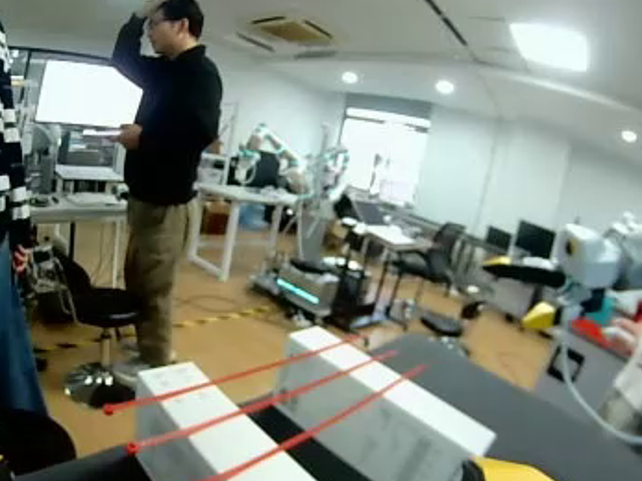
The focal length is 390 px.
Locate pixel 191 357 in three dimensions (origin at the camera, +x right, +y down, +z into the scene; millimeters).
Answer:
(-672, 616, 1912)

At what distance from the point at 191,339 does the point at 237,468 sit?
2.03m

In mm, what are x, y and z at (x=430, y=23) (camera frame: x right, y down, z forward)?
(1026, -1890, 2954)

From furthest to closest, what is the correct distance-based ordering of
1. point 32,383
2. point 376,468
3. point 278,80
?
point 278,80, point 32,383, point 376,468

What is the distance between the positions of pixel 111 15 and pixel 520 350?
5.60 meters

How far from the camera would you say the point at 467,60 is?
137.90 inches

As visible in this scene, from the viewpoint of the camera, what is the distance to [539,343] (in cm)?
401.8

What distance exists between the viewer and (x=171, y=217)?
1.39 meters

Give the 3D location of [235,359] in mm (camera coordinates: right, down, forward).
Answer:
(-453, 647, 2023)

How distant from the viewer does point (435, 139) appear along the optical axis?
5259 millimetres

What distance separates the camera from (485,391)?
70.8 cm

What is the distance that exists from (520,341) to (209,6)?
4.71 m

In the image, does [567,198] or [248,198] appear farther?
[567,198]

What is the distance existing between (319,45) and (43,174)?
11.706 ft

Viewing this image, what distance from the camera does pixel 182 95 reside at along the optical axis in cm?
117.7

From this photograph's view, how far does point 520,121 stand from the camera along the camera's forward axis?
4477 mm

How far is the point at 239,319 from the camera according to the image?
2554 millimetres

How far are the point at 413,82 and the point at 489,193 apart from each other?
1.68 meters

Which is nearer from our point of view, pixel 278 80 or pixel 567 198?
pixel 567 198

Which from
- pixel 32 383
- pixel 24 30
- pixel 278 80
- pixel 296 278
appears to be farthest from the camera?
pixel 278 80

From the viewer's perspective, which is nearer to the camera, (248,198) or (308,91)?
(248,198)

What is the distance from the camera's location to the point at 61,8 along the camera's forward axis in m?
3.00

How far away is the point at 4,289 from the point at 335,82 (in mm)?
5399
